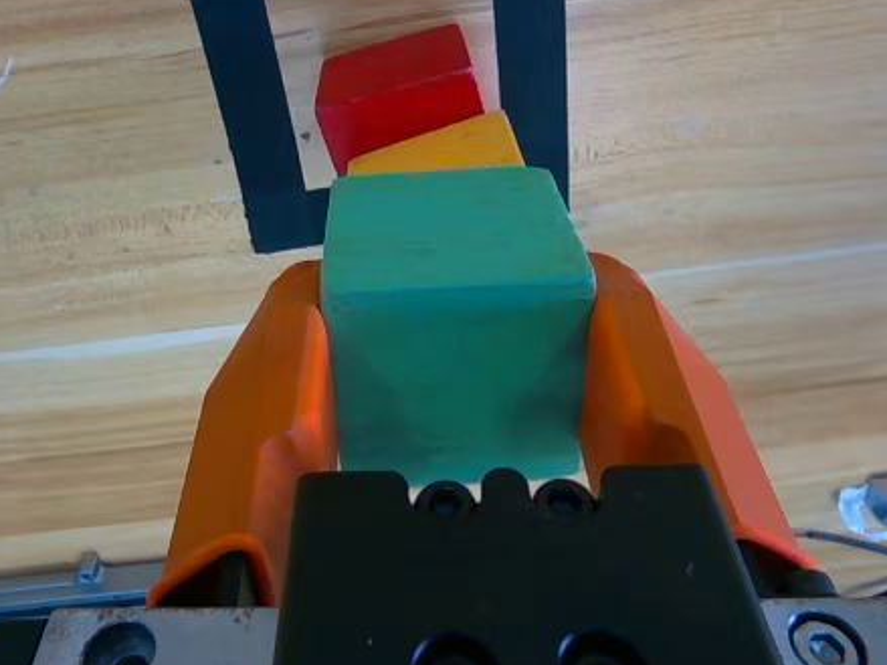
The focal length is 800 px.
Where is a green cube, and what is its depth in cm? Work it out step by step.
Pixel: (459, 286)
Endpoints: (329, 333), (588, 318)
Span in pixels = √((588 - 329)² + (333 - 318)²) = 259 px
Physical span ≈ 3.9 cm
Depth = focal length · physical span / span in pixels = 800 · 3.9 / 259 = 12.0 cm
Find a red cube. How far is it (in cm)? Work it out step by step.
Pixel: (388, 93)
Endpoints: (320, 121), (472, 71)
Span in pixels = √((472 - 320)² + (121 - 71)²) = 160 px
Physical span ≈ 3.8 cm
Depth = focal length · physical span / span in pixels = 800 · 3.8 / 160 = 19.0 cm
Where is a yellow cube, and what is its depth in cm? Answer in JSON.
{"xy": [477, 144], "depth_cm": 17.9}
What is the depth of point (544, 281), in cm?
12.0
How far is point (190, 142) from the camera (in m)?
0.238
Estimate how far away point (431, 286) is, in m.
0.120
